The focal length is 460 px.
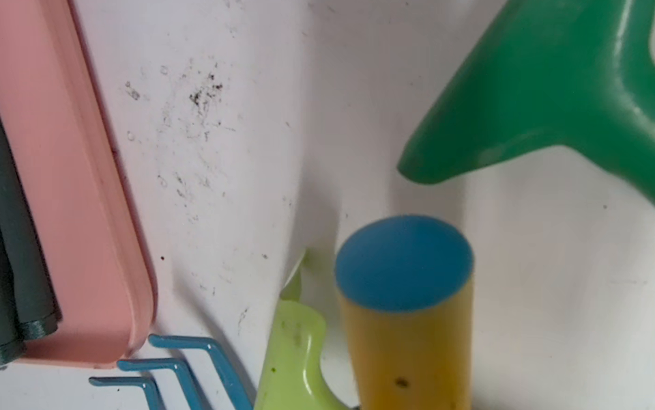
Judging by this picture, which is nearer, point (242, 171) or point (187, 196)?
point (242, 171)

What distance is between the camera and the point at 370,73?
0.464ft

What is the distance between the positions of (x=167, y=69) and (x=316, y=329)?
0.111 metres

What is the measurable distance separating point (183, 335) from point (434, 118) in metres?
0.156

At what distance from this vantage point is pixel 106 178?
0.701ft

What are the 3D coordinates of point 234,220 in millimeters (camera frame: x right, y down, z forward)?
(-33, 5, 191)

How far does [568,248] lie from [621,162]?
0.048 meters

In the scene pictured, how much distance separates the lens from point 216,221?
0.196 m

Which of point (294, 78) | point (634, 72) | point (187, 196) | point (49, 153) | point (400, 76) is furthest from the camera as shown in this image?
point (49, 153)

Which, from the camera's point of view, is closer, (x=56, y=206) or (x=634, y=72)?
(x=634, y=72)

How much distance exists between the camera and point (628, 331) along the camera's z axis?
0.373ft

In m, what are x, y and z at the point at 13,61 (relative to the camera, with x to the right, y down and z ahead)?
(-0.131, -0.059, 0.236)

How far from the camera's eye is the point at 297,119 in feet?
0.531

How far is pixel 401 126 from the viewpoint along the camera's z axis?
14.0 cm

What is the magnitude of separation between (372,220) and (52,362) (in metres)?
0.193

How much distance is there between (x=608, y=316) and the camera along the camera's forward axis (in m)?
0.116

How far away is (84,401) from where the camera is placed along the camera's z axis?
292 mm

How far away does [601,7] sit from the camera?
0.068 m

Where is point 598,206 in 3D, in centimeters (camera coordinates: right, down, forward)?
(7.3, 0.0, 11.1)

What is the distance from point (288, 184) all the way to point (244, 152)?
0.069 ft

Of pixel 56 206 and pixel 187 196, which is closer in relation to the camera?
pixel 187 196

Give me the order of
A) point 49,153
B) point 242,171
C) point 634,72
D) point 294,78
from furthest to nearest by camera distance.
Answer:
point 49,153 > point 242,171 > point 294,78 > point 634,72

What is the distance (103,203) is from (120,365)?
0.250ft
